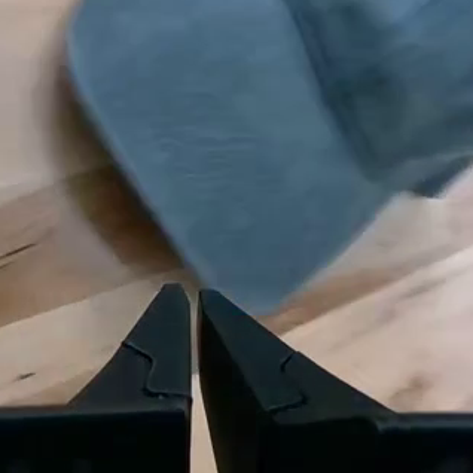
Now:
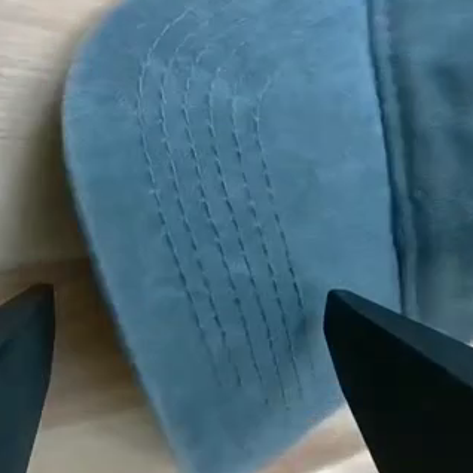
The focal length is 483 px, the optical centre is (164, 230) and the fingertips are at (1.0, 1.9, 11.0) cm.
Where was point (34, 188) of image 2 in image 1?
[61, 121]
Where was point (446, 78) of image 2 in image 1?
out of view
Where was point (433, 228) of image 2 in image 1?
[343, 79]
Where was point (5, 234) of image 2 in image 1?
[49, 156]
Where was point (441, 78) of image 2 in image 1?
out of view
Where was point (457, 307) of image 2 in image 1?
[390, 136]
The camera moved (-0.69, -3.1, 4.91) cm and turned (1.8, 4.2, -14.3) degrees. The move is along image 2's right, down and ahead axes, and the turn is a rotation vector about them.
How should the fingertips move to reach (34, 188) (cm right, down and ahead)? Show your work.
Match in image 1: (61, 121)
Lens distortion: small
With the camera's turn undone = (61, 121) rotated by (-1.8, -4.2, 14.3) degrees = (53, 108)
Shift in y = 108 - 188 = -80 px
Pixels from centre = 108 - 230 = -122 px
Depth = (focal length · move down - pixels from centre · move ahead) / shift = (483 · (-3.1) - (-122) · 4.91) / (-80) = (-1497.3 - (-599.02)) / (-80) = -898.28 / (-80) = 11.2 cm
Right of the camera = (x - centre x) · depth / focal length = (34 - 164) · 11.2 / 483 = -3.0 cm
Down from the camera = (y - centre y) · depth / focal length = (188 - 230) · 11.2 / 483 = -1.0 cm
Offset = (right, down, depth) - fingertips = (-3.0, -1.0, 11.2) - (1.0, 1.9, 11.0) = (-4.0, -2.9, 0.2) cm
If I closed now, would that point be between the fingertips? no
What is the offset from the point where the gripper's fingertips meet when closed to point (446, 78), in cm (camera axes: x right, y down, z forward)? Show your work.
Match in image 1: out of view, so can't triangulate
Estimated depth ≈ 11.7 cm
Right of the camera = (x - centre x) · depth / focal length = (446 - 164) · 11.7 / 483 = 6.8 cm
Down from the camera = (y - centre y) · depth / focal length = (78 - 230) · 11.7 / 483 = -3.7 cm
Offset = (right, down, depth) - fingertips = (6.8, -3.7, 11.7) - (1.0, 1.9, 11.0) = (5.8, -5.6, 0.7) cm
If I closed now, would that point be between the fingertips? no
